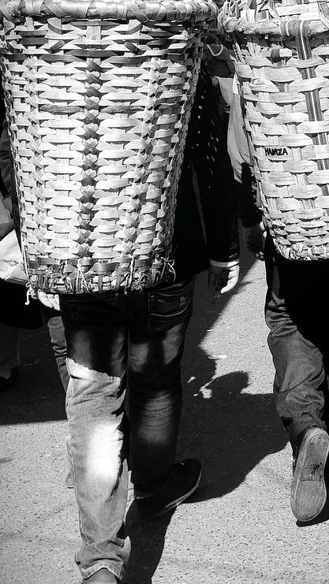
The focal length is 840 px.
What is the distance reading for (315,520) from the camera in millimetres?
3124

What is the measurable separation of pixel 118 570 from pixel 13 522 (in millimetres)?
897

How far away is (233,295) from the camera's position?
617cm

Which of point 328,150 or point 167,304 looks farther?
point 167,304

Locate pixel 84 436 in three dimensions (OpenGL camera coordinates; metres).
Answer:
(-0.24, -0.44, -2.62)

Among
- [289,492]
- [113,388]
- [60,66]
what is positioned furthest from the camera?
[289,492]

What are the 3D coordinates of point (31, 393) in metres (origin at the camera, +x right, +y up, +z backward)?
(-0.74, -0.57, -4.76)

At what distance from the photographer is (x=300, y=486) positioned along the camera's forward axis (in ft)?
9.76

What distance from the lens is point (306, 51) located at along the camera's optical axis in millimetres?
2283

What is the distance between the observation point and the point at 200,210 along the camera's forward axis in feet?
10.0

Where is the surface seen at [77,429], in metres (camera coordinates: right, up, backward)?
(-0.27, -0.42, -2.63)

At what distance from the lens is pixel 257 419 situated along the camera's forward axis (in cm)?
407

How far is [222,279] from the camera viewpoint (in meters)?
3.07

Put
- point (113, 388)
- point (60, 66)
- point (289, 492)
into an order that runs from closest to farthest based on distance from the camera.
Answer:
point (60, 66) → point (113, 388) → point (289, 492)

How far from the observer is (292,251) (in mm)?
2542

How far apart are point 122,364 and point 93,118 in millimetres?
869

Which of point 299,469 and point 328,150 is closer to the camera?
point 328,150

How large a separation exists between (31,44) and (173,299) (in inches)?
40.3

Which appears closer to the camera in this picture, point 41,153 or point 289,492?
point 41,153

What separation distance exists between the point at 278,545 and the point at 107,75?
1773 millimetres

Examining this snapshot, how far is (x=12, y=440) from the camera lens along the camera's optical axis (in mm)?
4197

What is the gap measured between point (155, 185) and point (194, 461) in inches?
58.6

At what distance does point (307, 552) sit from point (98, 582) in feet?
2.54
